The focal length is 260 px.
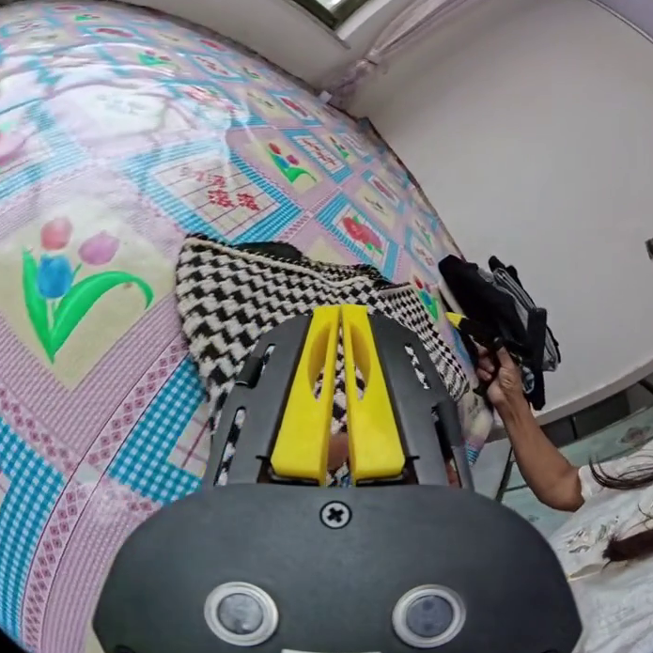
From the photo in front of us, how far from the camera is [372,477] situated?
0.064 meters

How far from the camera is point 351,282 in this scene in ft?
1.446

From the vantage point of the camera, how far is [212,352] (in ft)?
0.748

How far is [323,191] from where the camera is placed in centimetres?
60.0

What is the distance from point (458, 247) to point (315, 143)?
933 millimetres

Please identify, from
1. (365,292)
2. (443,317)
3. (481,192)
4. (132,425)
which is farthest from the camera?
(481,192)

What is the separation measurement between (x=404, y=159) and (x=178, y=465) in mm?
1719

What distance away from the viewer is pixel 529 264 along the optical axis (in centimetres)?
100.3

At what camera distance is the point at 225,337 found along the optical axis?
0.797ft

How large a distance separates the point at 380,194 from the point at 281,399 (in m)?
0.990

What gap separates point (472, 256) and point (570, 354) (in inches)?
27.32

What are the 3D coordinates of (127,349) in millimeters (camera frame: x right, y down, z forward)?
(-177, 22, 197)

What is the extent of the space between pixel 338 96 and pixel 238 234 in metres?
1.514

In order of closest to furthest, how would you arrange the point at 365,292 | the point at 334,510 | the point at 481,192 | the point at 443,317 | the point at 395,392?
the point at 334,510, the point at 395,392, the point at 365,292, the point at 443,317, the point at 481,192

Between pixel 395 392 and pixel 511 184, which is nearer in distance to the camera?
pixel 395 392

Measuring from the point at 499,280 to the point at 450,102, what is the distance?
4.038ft

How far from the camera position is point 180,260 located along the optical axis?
10.22 inches

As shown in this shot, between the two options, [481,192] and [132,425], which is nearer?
[132,425]

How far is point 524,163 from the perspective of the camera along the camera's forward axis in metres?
0.912

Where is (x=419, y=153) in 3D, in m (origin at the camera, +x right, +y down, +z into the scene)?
(0.531, -1.009, 1.280)

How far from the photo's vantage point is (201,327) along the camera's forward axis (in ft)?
0.765

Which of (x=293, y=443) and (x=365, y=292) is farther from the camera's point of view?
(x=365, y=292)

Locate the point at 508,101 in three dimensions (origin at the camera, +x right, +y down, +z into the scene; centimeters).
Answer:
(94.1, -118.4, 85.8)
